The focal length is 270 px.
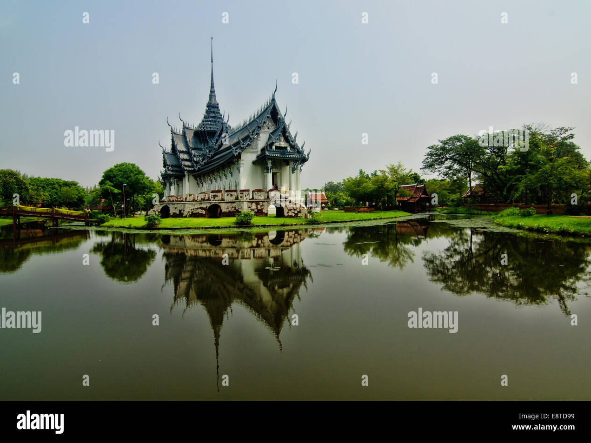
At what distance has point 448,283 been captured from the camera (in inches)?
256

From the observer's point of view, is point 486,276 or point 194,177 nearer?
point 486,276

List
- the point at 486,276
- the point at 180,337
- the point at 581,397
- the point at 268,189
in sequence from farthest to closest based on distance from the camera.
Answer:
1. the point at 268,189
2. the point at 486,276
3. the point at 180,337
4. the point at 581,397

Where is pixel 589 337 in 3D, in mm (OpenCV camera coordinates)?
(4217, 1665, 3846)

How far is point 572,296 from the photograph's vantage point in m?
5.48

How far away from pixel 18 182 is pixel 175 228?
43.4m

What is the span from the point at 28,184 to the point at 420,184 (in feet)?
262

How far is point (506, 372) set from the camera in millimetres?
3094

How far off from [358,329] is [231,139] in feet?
118

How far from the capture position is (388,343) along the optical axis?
12.4 feet

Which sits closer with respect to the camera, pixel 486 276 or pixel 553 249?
pixel 486 276

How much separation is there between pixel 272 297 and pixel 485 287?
4.90 meters

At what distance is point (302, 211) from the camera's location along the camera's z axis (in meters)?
26.0

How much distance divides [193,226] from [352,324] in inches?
771

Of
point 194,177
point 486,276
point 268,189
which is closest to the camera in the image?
point 486,276

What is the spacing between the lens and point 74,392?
297 cm

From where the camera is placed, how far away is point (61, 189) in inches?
2534

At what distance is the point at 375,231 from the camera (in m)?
19.1

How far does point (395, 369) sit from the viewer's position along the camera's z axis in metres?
3.17

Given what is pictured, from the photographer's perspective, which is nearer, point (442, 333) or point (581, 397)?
point (581, 397)

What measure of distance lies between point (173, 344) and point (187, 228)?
18.8 metres

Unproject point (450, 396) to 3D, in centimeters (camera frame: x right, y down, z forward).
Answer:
(160, 180, 277)
